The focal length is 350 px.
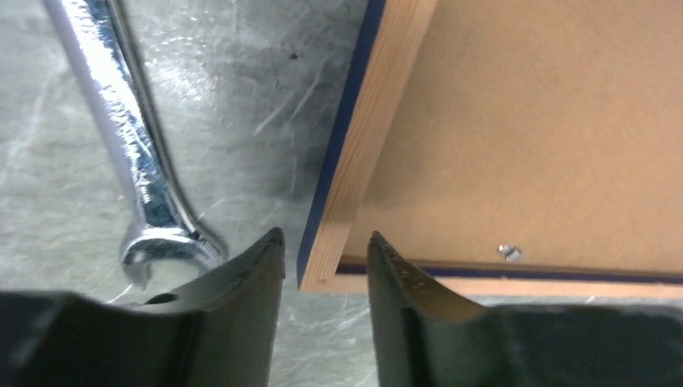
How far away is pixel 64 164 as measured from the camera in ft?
0.443

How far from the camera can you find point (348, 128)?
12.5 centimetres

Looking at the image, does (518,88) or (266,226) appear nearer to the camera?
(518,88)

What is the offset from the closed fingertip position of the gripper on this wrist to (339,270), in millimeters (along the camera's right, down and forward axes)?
(6, 21, 28)

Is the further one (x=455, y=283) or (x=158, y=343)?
(x=455, y=283)

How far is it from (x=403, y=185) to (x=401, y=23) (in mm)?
74

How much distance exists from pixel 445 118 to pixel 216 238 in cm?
12.1

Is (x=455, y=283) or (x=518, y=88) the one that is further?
(x=455, y=283)

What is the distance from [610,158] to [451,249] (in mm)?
90

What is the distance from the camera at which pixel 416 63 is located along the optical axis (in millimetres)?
126

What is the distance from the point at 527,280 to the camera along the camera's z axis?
0.691ft

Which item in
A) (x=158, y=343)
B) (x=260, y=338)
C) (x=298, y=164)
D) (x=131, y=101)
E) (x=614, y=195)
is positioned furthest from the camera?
(x=614, y=195)

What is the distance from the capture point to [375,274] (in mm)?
109

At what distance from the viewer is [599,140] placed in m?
0.162

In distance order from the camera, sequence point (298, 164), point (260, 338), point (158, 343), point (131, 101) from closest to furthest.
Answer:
point (158, 343) → point (260, 338) → point (131, 101) → point (298, 164)

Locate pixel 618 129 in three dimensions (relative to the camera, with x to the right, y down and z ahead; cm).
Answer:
(12.9, -3.1, 15.9)

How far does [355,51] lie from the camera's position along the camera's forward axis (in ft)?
0.408

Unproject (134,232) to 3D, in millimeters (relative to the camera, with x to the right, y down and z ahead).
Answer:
(-93, 17, 156)

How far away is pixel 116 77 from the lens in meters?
0.114

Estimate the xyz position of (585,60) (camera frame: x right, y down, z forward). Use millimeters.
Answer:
(96, -53, 135)

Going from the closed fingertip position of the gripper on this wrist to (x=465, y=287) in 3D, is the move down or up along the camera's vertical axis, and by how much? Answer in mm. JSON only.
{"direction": "down", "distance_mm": 36}

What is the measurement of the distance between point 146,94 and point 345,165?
2.99 inches

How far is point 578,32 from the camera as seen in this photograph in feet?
0.419

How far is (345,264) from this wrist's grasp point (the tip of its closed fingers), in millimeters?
37

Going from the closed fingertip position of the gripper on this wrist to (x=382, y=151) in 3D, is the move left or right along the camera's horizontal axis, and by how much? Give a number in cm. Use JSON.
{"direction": "right", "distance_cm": 2.4}

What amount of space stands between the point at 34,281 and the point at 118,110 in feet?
0.379
